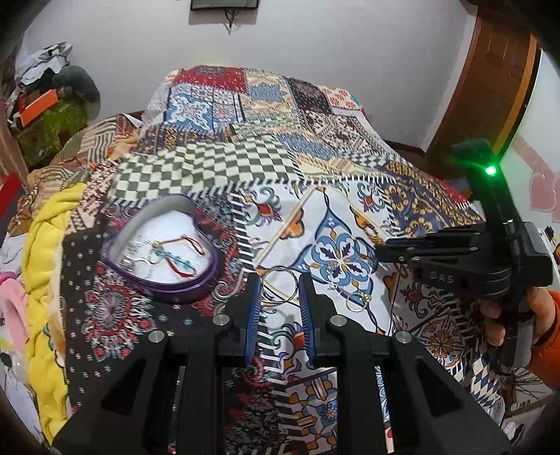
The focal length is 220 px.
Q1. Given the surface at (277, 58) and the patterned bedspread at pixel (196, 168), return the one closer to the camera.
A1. The patterned bedspread at pixel (196, 168).

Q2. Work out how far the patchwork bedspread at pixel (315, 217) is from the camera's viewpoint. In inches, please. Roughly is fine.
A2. 9 inches.

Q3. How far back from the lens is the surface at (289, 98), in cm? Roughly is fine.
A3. 60 centimeters.

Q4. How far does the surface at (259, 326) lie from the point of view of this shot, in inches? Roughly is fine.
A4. 6 inches.

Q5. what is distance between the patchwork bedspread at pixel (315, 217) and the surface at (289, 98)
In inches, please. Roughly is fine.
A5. 21 inches.

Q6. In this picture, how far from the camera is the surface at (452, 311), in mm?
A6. 162 millimeters.

